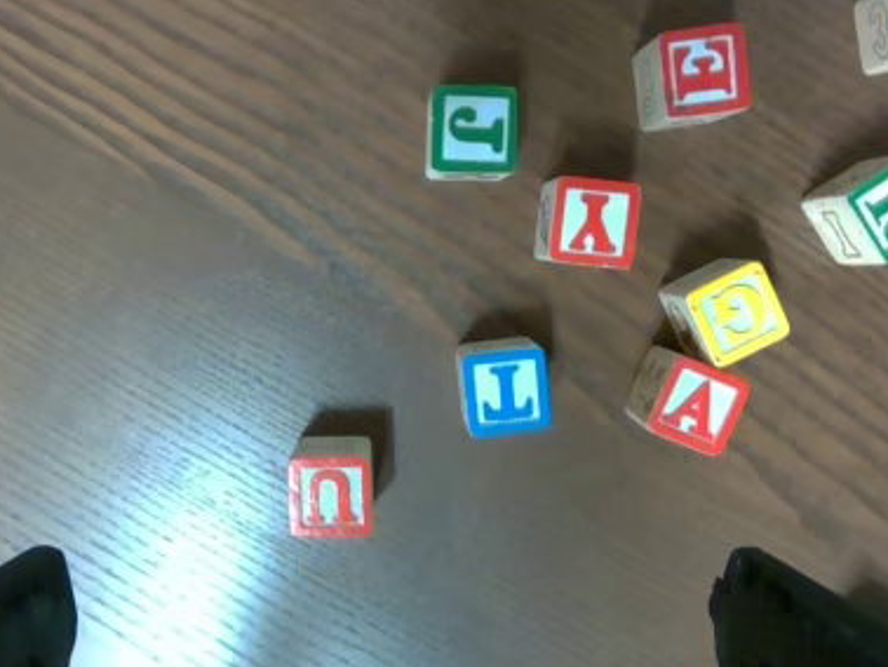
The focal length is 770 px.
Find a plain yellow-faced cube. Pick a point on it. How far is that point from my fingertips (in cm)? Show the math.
Where the fingertips would meet: pixel (380, 592), depth: about 9.5 cm
Plain yellow-faced cube: pixel (724, 311), depth: about 27.3 cm
Ahead = object depth - fingertip depth = 27.3 - 9.5 = 17.8 cm
Right of the fingertips: about 12.2 cm
Down from the fingertips: about -3.8 cm
Total distance = sqrt(ahead^2 + right^2 + down^2) = sqrt(17.8^2 + 12.2^2 + (-3.8)^2) = 21.9 cm
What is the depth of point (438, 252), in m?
0.302
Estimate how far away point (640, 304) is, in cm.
30.4
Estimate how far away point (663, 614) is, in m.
0.317
